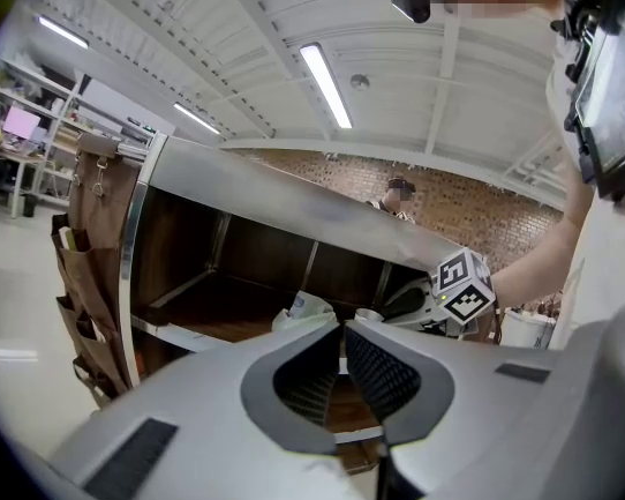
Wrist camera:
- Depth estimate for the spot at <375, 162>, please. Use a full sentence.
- The estimated depth of the spot at <375, 162> from the camera is 2382 mm.
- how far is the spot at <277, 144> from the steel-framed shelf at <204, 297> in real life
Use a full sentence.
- The steel-framed shelf at <204, 297> and the spot at <277, 144> sit about 3116 mm from each other.
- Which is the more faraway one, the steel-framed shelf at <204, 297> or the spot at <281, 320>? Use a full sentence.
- Of the steel-framed shelf at <204, 297> and the spot at <281, 320>, the more remote from the camera is the steel-framed shelf at <204, 297>.
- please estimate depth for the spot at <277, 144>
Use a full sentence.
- In this image, the depth of the spot at <277, 144> is roughly 2802 mm.
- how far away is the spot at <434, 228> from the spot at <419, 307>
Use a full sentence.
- The Euclidean distance from the spot at <419, 307> to the spot at <434, 228> measures 2421 mm.
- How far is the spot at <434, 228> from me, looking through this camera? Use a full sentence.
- In camera coordinates, the spot at <434, 228> has a depth of 2096 mm.
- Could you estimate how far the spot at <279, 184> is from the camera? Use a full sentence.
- Measured from the camera, the spot at <279, 184> is 232 mm away.
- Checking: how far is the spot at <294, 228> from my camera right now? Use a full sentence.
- From the viewpoint of this photo, the spot at <294, 228> is 248 mm away.
